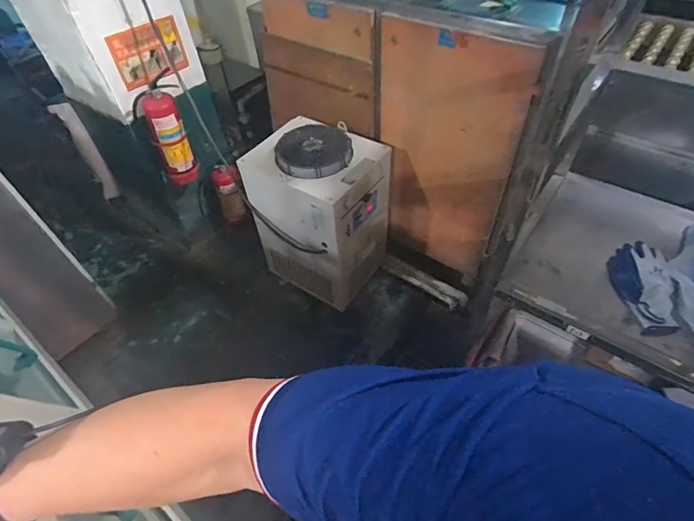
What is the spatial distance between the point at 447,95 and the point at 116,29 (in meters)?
1.160

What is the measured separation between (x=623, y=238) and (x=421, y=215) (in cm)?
73.1

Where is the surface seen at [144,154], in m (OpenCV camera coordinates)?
(-0.830, -0.435, 1.621)

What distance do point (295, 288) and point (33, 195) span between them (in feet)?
5.156

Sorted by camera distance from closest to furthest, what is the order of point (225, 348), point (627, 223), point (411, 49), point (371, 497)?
1. point (371, 497)
2. point (627, 223)
3. point (411, 49)
4. point (225, 348)

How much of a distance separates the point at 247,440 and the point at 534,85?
3.587 feet

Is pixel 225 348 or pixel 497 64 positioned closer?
pixel 497 64

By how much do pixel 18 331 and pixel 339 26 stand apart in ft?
4.254

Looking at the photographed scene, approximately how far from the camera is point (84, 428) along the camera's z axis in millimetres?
304

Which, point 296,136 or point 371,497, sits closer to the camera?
point 371,497

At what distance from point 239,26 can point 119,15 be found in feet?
1.521

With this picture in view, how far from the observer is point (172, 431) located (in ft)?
0.970

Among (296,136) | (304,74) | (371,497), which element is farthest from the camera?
(304,74)

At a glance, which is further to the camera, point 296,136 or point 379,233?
point 379,233

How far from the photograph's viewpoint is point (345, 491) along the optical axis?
0.254 m

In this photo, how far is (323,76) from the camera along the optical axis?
1492mm

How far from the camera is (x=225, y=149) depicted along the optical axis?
1.873 meters

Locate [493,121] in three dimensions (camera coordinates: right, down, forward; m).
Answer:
(0.432, -0.408, 1.162)

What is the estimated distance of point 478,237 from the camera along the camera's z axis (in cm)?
148.0

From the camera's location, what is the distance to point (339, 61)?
141.2 cm

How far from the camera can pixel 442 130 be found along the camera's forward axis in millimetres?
1309

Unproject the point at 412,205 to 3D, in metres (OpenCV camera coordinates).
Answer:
(0.258, -0.219, 1.565)

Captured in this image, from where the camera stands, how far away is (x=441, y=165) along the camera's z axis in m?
1.393
